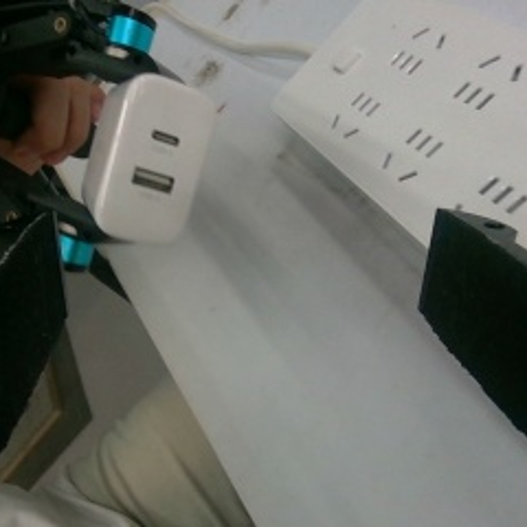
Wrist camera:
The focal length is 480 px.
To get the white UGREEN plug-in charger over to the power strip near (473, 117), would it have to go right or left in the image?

Right.

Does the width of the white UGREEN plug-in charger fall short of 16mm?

No.

